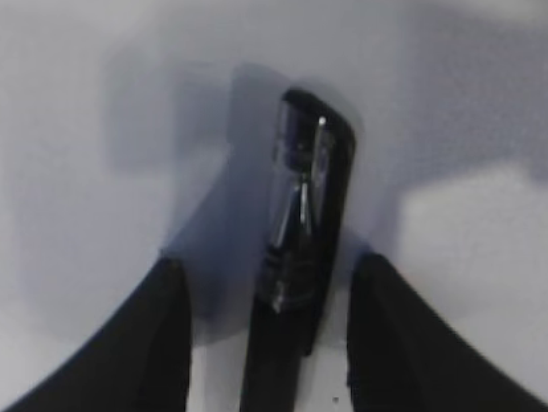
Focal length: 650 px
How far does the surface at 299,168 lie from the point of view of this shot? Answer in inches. 4.1in
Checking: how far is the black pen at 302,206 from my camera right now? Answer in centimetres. 10.7cm
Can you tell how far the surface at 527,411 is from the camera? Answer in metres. 0.074m
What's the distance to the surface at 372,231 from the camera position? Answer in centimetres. 11.5cm
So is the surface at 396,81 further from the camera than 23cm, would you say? no
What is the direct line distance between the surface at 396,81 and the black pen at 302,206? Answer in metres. 0.025m
